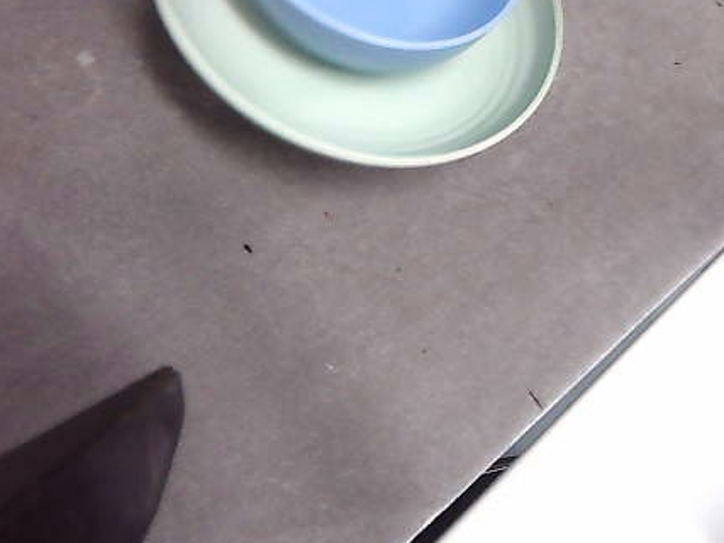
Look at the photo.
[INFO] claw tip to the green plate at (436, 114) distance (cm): 32.4
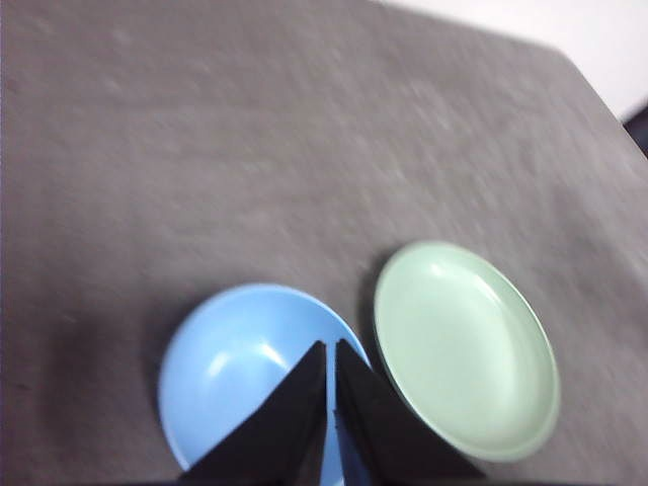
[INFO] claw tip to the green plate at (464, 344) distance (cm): 34.4
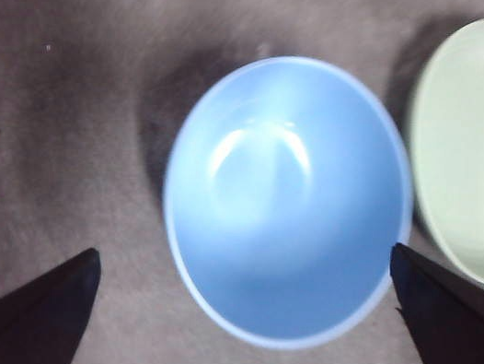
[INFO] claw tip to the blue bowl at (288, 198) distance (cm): 13.8
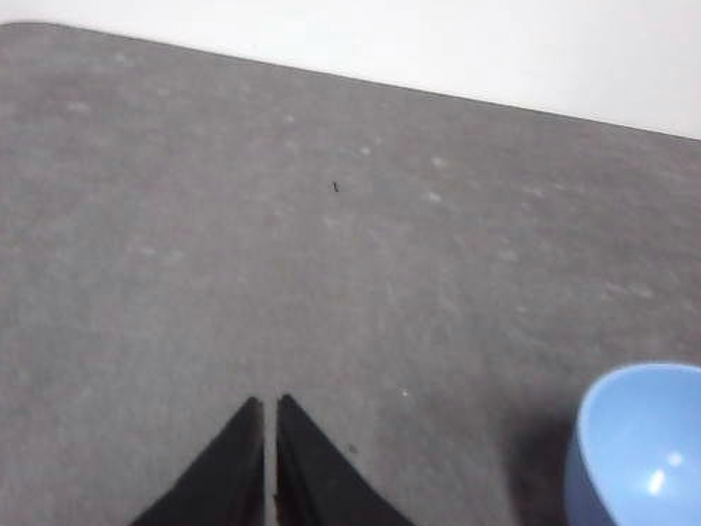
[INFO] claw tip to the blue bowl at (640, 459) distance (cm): 21.7
